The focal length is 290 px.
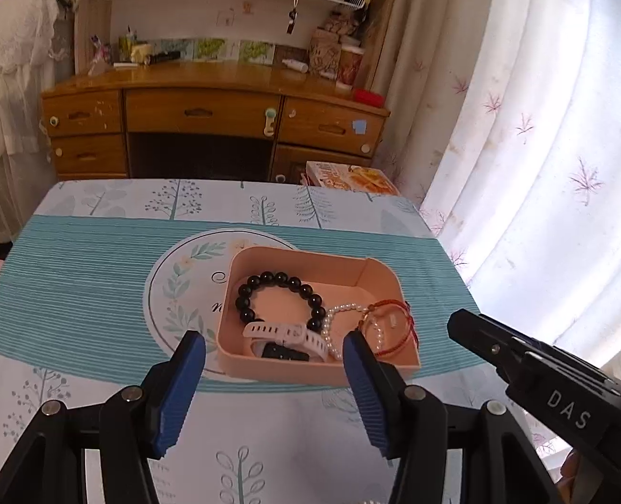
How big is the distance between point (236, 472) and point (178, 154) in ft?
3.211

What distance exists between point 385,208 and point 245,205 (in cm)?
24.5

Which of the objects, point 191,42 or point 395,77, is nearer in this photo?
point 395,77

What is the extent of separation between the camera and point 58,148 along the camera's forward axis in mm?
703

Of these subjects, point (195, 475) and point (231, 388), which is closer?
point (195, 475)

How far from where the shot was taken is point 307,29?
1032mm

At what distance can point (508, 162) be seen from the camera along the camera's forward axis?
456mm

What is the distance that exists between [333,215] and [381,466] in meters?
0.347

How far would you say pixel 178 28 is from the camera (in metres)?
0.923

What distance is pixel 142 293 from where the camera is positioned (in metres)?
0.271

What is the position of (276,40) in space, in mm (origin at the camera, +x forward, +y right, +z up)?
(1060, -123, 946)

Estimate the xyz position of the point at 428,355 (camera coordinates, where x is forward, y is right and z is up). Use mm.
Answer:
(301, 137, -116)

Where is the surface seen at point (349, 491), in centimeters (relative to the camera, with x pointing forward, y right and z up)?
(18.2, 4.0, -19.7)

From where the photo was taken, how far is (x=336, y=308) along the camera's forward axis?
1.019ft

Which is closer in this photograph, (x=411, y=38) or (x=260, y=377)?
(x=260, y=377)

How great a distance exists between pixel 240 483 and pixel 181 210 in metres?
0.343

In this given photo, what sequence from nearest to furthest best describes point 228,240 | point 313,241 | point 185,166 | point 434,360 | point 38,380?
point 38,380 < point 434,360 < point 228,240 < point 313,241 < point 185,166

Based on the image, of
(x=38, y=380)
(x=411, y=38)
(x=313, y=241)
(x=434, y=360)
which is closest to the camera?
(x=38, y=380)

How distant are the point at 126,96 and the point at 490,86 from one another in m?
0.984

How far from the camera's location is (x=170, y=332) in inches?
9.88

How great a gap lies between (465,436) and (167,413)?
86 mm

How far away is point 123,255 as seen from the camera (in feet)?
0.980

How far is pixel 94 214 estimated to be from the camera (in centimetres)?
33.2
